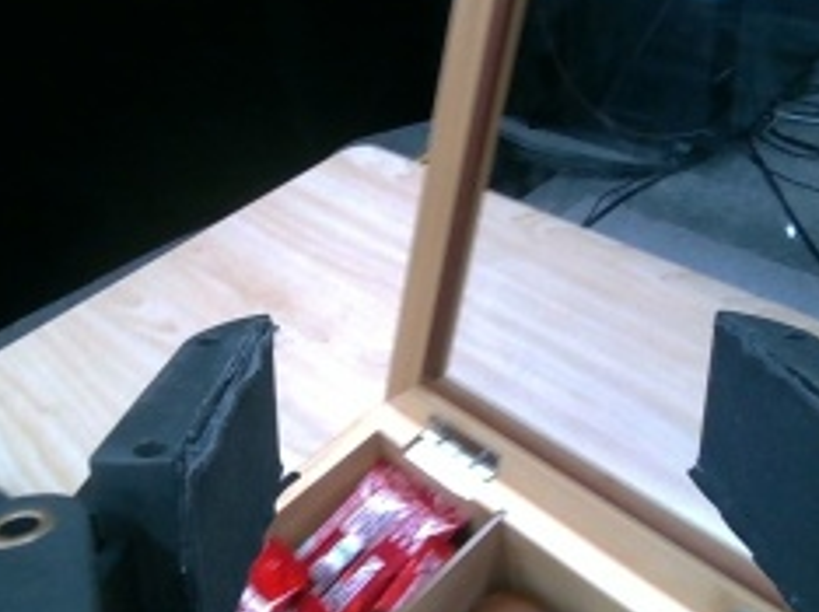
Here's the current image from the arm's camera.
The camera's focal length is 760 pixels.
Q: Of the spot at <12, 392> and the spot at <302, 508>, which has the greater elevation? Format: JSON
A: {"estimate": "spot at <302, 508>"}
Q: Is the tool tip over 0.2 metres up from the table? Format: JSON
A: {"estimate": true}
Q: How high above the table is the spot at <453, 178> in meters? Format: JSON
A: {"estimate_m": 0.166}
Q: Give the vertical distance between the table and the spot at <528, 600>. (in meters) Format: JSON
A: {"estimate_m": 0.039}
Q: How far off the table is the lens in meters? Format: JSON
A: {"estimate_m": 0.316}
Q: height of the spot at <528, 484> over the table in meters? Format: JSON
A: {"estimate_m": 0.077}
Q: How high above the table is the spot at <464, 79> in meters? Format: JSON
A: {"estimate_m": 0.198}
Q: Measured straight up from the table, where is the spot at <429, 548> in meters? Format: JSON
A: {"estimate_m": 0.058}
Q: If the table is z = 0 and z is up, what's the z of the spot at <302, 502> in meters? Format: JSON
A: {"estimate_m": 0.068}
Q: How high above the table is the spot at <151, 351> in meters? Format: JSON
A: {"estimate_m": 0.000}
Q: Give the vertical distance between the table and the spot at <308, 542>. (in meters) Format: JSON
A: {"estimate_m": 0.053}
